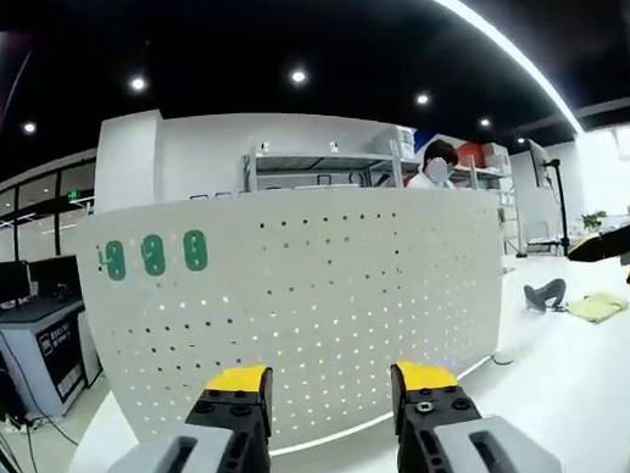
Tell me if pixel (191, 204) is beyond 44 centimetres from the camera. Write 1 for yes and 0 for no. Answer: 0
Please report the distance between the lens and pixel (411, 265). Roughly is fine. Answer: 35 centimetres, roughly.
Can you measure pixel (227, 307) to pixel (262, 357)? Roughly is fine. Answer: I'd say 7 centimetres.
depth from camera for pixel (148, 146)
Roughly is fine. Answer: The camera is 206 centimetres from pixel (148, 146).
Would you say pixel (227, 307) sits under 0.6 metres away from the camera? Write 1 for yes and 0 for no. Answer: 1
